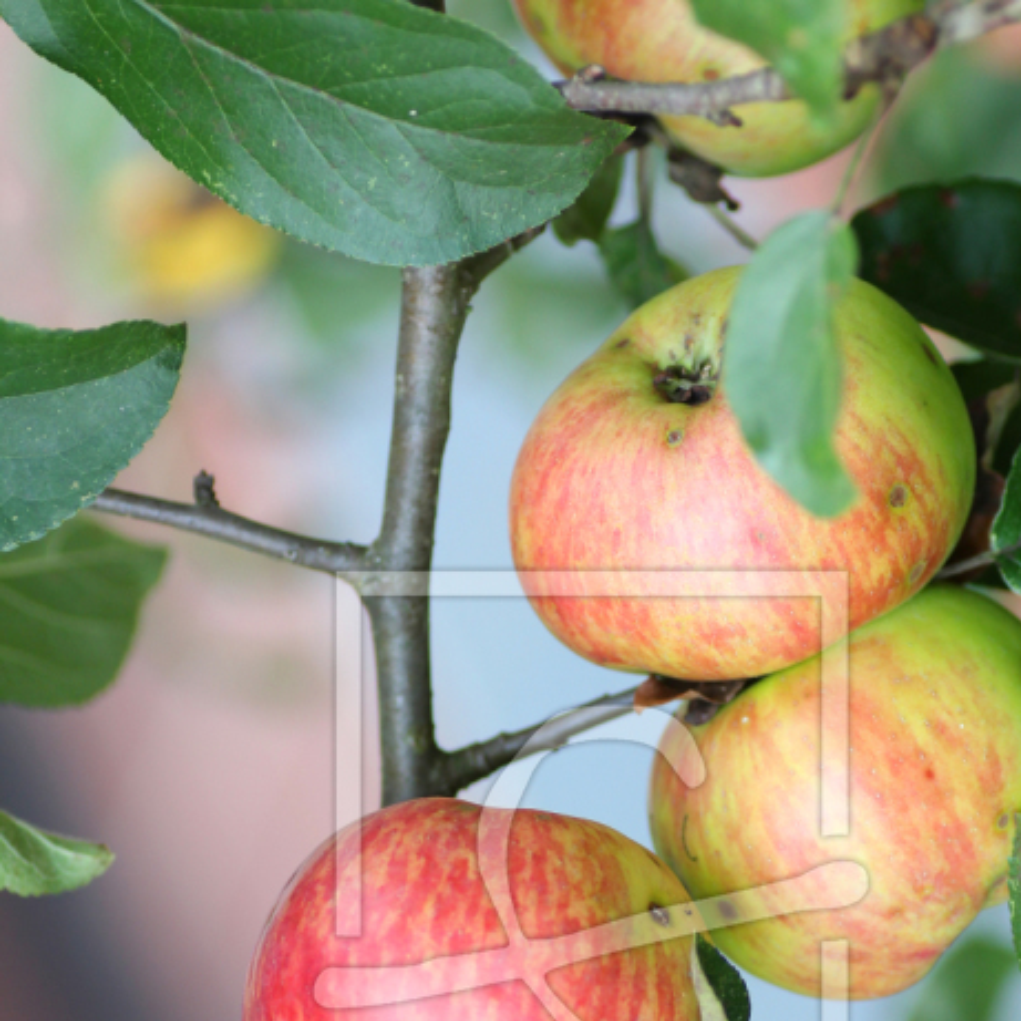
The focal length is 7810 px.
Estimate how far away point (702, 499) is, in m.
1.105
